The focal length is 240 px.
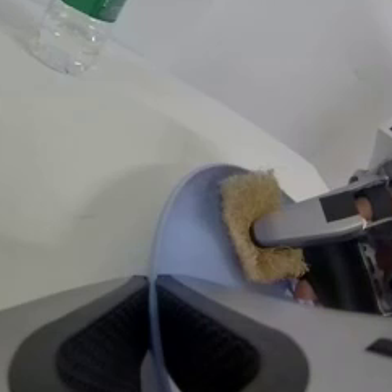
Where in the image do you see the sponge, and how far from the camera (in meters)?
[253,225], 0.194 meters

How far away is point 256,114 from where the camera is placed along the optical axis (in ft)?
1.848

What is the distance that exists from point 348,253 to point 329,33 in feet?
1.791

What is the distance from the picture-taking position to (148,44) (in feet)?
1.106

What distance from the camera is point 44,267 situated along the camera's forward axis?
99 mm

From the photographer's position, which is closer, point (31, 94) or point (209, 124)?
point (31, 94)

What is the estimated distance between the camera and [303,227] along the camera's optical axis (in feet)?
0.580

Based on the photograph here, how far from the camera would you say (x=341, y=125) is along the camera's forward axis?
0.711m

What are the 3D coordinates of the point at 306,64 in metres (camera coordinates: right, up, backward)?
(0.270, 0.292, -0.515)

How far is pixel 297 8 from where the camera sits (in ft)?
1.363

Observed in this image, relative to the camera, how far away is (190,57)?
15.95 inches

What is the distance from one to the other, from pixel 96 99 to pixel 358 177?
0.259 meters

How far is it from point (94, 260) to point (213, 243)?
0.283ft

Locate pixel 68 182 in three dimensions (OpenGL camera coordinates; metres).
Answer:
(-0.076, 0.007, -0.134)

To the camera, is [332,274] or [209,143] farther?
[209,143]

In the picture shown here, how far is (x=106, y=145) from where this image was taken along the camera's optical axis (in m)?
0.175

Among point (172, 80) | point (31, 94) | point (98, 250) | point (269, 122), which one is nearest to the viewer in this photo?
point (98, 250)

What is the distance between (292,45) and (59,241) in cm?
57.1
